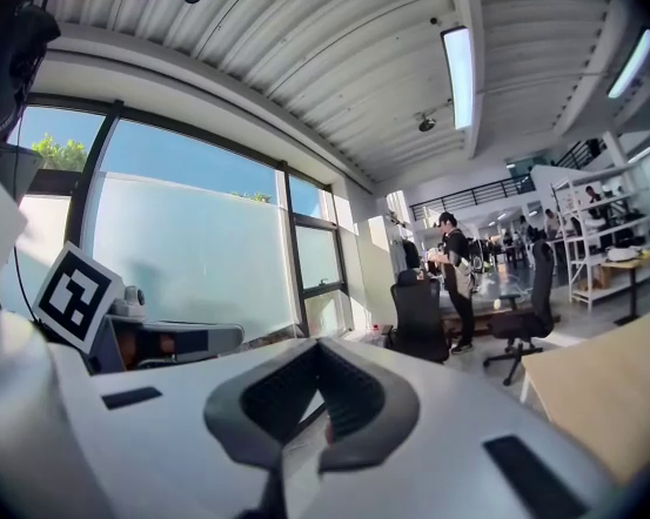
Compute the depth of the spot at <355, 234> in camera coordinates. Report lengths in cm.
roughly 232 cm

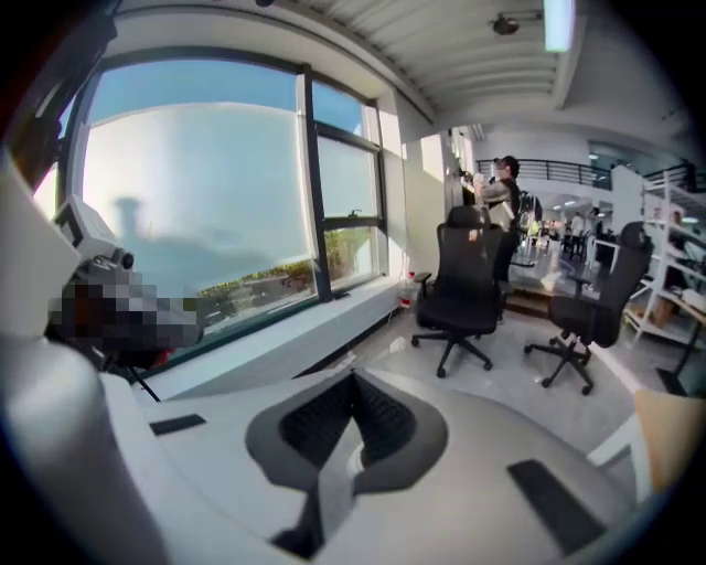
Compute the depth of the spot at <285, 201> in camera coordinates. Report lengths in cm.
roughly 110 cm

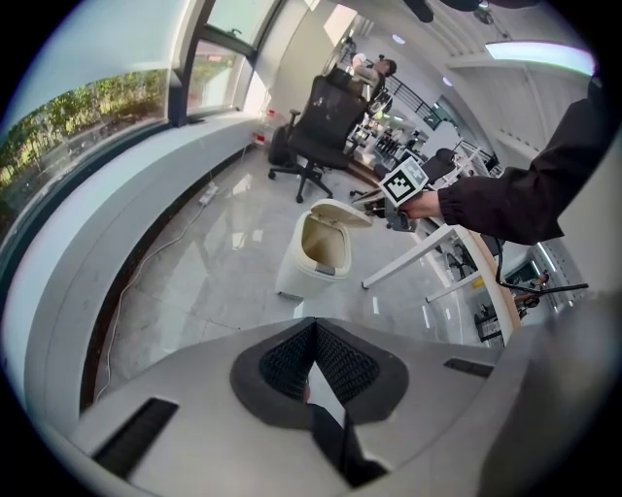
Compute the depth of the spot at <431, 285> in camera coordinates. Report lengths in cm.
roughly 143 cm

